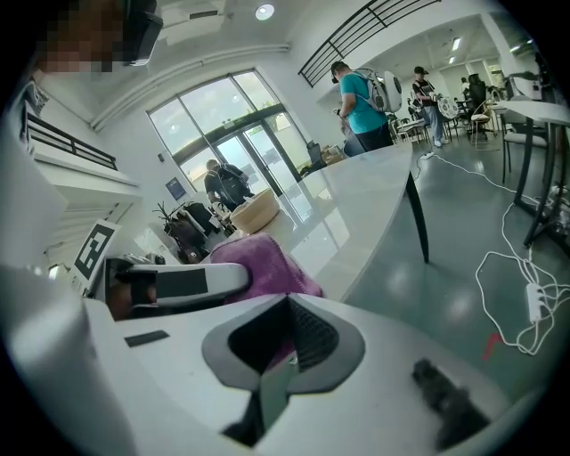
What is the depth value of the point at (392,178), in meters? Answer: Approx. 0.23 m
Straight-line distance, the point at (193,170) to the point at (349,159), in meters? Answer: Approx. 3.36 m
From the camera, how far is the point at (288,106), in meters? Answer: Approx. 3.17 m
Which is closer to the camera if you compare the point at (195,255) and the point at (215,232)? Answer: The point at (195,255)
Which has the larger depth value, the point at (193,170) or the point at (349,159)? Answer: The point at (193,170)
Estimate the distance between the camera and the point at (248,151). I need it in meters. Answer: Approx. 3.13 m
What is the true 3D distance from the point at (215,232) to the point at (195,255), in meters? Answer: Approx. 0.81 m
